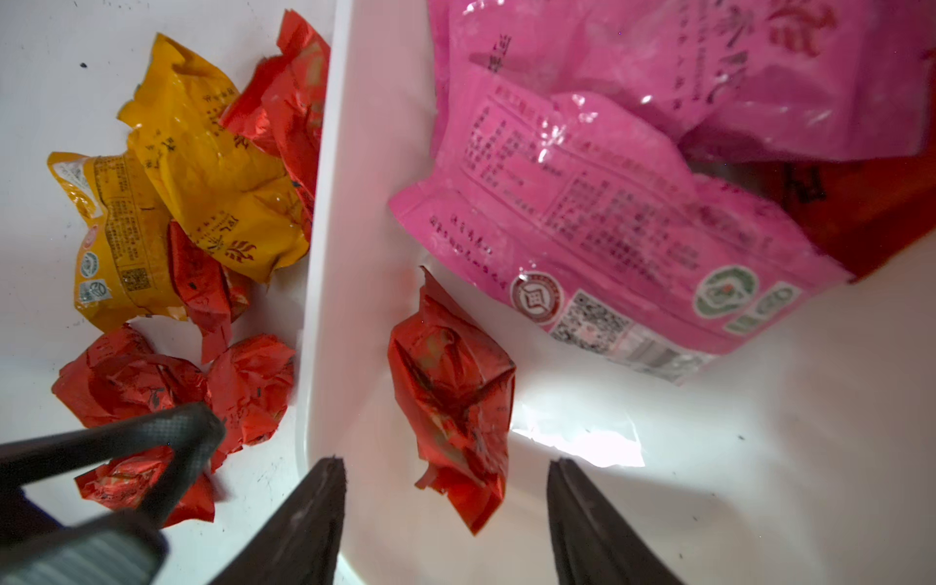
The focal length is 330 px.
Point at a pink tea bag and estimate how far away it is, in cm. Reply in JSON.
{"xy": [654, 264], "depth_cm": 8.3}
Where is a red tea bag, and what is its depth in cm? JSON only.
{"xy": [453, 370], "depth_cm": 12.6}
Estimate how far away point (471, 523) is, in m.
0.114
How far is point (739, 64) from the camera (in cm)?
7.6
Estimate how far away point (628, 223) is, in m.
0.083
